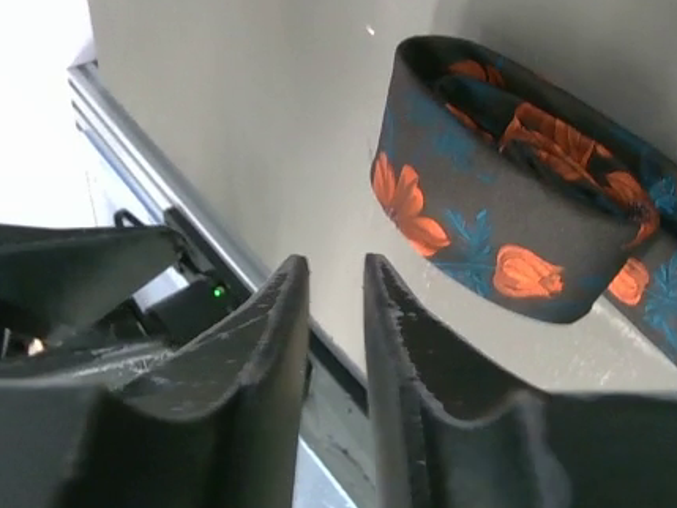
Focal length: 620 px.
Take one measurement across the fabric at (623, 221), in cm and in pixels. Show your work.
True size ≈ 5.9 cm
Edge pixels: (563, 323), (663, 156)
Apparent size = √((663 − 563)² + (323 − 156)²) = 195 px
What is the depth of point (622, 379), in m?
0.234
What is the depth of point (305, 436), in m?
0.506
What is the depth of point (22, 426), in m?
0.032
